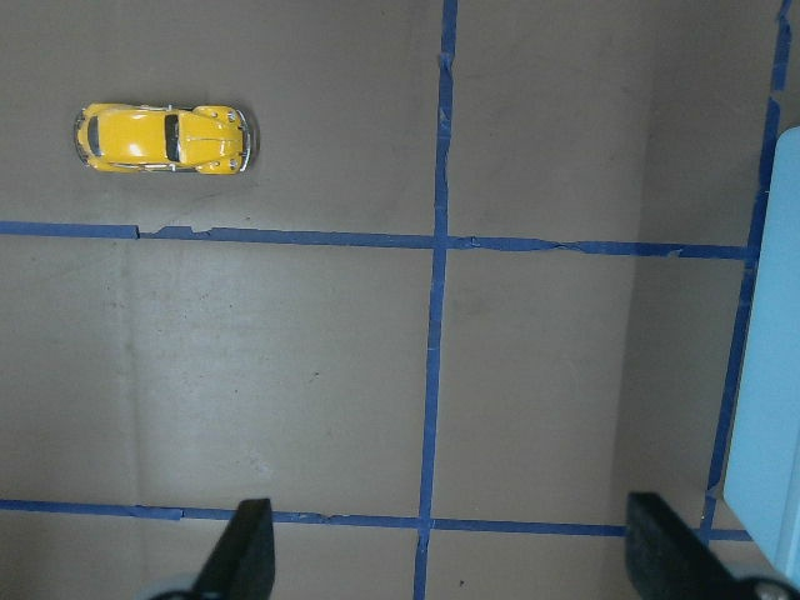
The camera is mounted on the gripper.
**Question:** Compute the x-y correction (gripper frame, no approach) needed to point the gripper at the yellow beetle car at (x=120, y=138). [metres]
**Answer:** Left: 0.209 metres, up: 0.143 metres.

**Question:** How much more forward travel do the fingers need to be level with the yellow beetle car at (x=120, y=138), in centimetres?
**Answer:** Approx. 26.1 centimetres.

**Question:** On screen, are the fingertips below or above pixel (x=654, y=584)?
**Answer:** Above.

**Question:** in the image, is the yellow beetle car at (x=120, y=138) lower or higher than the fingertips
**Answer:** Higher.

